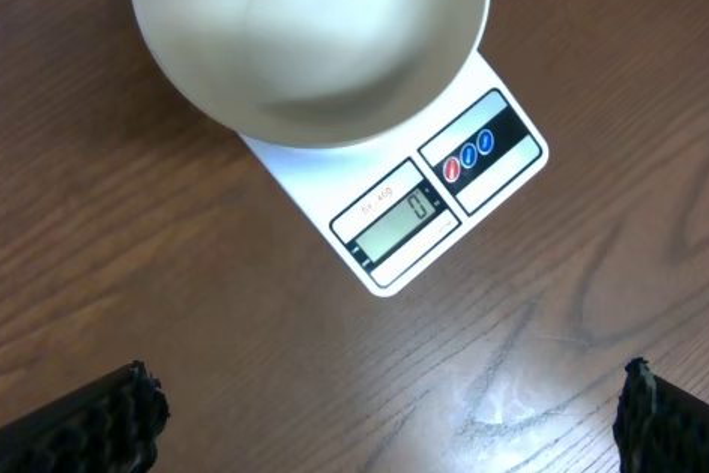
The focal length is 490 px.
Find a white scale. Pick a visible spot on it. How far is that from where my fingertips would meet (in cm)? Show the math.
Where the fingertips would meet: pixel (390, 399), depth ≈ 9.5 cm
White scale: pixel (395, 194), depth ≈ 30.9 cm
Forward = object depth - fingertip depth = 30.9 - 9.5 = 21.4 cm
Right of the fingertips ≈ 0.1 cm
Down from the fingertips ≈ -5.4 cm
Total distance = √(forward² + right² + down²) = √(21.4² + 0.1² + (-5.4)²) = 22.1 cm
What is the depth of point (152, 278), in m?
0.311
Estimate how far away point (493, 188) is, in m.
0.320
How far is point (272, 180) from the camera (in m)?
0.321
